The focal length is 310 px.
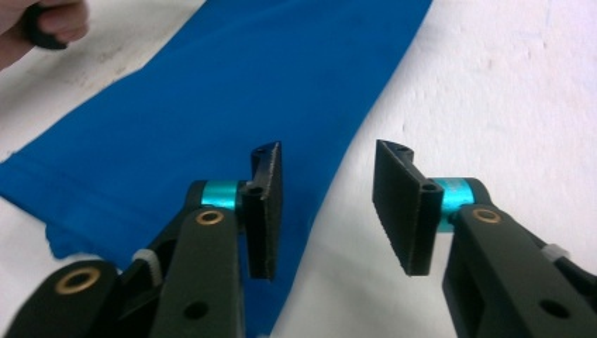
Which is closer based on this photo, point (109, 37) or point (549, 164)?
point (549, 164)

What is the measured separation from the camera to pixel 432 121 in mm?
148

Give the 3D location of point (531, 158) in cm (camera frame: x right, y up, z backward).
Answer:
(9.9, 0.4, -12.9)

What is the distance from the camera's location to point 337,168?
0.145 meters

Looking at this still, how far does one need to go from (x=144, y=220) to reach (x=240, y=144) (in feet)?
0.197

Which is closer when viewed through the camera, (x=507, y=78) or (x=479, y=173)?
(x=479, y=173)

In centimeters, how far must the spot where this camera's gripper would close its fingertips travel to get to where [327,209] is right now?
2.7

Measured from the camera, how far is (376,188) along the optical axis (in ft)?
0.359

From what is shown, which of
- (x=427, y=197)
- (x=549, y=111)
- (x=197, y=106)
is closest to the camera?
(x=427, y=197)

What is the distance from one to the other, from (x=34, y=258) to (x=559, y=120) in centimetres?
25.9

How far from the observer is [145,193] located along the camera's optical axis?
0.160 meters

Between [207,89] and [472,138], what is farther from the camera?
[207,89]

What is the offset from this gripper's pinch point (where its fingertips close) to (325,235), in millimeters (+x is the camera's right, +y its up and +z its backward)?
(3, -22, -18)

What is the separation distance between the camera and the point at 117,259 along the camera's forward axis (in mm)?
134

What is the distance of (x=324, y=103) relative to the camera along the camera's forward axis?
16.6 cm

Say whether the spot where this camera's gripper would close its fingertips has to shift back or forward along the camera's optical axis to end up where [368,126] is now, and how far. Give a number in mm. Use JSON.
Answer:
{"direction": "forward", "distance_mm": 43}

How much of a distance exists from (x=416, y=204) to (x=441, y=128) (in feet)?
0.270

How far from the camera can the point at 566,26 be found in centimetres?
16.3

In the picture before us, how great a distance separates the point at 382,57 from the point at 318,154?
0.241 feet

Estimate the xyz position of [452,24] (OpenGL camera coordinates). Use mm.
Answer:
(93, 86, -182)

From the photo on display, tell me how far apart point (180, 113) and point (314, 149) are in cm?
9.0

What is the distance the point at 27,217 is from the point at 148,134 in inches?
3.09

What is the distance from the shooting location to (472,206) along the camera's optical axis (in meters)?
0.074

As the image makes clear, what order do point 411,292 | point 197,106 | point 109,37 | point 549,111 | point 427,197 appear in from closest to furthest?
point 427,197
point 411,292
point 549,111
point 197,106
point 109,37

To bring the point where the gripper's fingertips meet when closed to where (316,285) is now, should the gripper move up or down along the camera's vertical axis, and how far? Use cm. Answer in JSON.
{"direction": "down", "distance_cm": 3.9}

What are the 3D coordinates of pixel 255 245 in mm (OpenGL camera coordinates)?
(-11, -20, -79)

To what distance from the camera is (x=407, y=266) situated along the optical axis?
0.085 m
